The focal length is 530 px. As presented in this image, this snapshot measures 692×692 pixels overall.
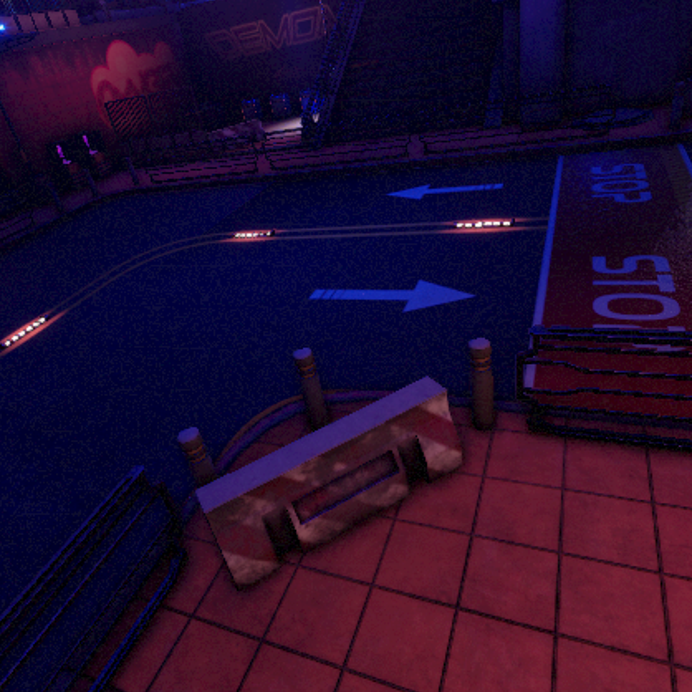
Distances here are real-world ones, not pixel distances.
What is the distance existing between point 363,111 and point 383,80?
1.56 metres

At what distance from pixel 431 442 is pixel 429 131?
53.1ft

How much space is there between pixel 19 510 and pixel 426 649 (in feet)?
16.6

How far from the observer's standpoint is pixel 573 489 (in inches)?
198

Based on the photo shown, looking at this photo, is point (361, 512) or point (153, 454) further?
point (153, 454)

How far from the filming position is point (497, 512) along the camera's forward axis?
16.2 ft

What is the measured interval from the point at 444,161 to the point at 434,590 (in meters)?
13.6

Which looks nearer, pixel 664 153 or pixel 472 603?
pixel 472 603

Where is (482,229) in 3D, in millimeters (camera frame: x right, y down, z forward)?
(2755, -2401, 11072)

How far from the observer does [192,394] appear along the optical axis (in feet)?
25.2

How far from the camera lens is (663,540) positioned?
177 inches

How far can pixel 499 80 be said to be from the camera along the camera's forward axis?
60.1 ft

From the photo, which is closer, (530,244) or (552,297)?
(552,297)

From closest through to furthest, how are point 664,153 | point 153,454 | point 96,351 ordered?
point 153,454
point 96,351
point 664,153

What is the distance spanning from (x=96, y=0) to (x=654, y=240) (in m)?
26.4

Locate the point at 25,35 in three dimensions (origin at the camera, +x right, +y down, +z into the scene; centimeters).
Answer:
(-1027, -993, 1614)

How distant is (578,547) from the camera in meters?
4.54

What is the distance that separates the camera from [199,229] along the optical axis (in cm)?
1462

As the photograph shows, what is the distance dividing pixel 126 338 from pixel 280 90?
23788 millimetres

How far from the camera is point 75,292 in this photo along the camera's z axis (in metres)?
12.2

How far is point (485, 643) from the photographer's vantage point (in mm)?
3994

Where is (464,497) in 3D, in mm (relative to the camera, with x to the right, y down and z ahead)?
(1102, 1435, 5139)

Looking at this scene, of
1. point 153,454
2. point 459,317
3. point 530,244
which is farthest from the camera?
point 530,244
